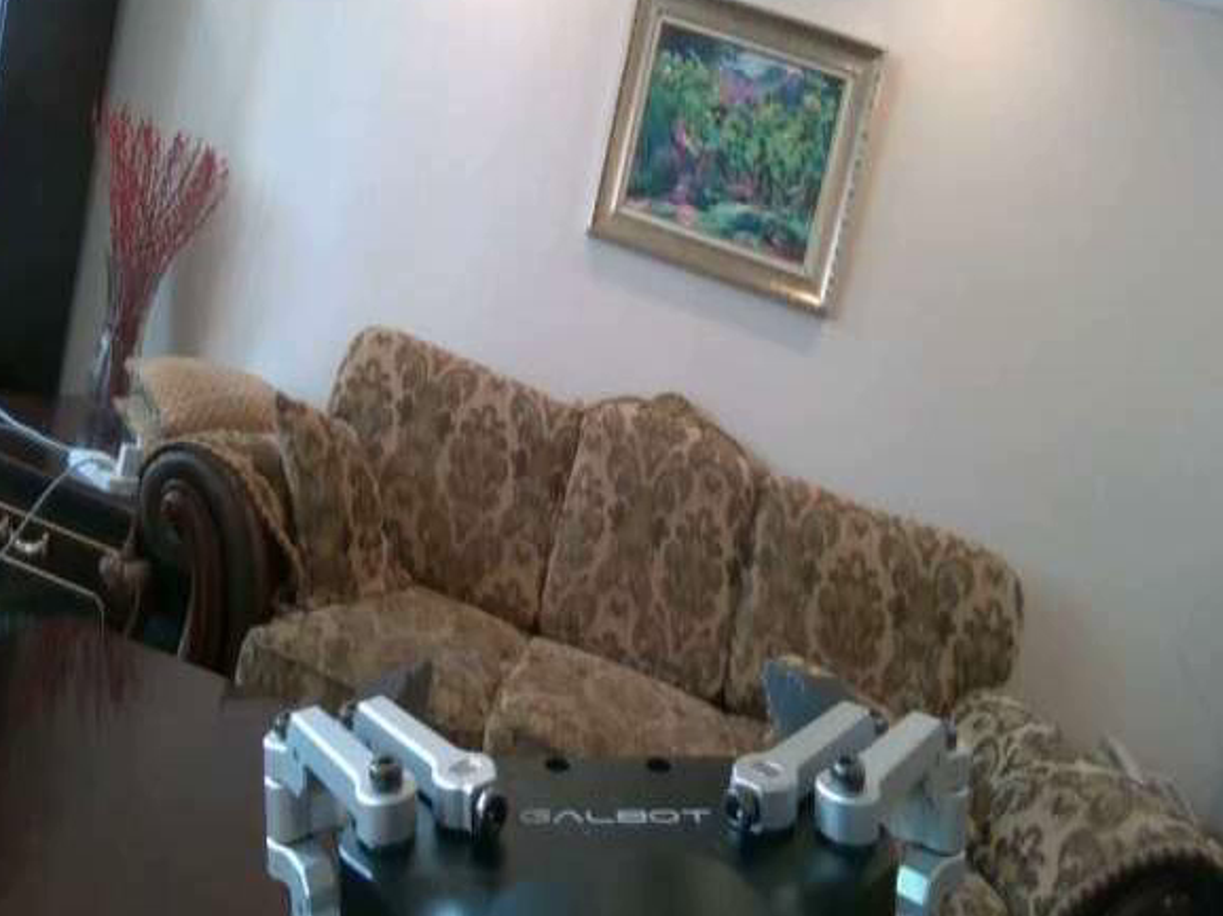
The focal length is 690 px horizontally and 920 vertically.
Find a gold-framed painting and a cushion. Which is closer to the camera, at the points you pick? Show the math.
Gold-framed painting: at (745, 104), depth ≈ 222.2 cm
Cushion: at (656, 521), depth ≈ 198.4 cm
Depths: 198.4 < 222.2
Closer to the camera: cushion
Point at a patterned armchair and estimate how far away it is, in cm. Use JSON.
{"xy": [595, 568], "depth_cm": 197.7}
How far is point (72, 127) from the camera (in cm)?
237.3
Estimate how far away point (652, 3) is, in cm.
223.7
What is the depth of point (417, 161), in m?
2.382
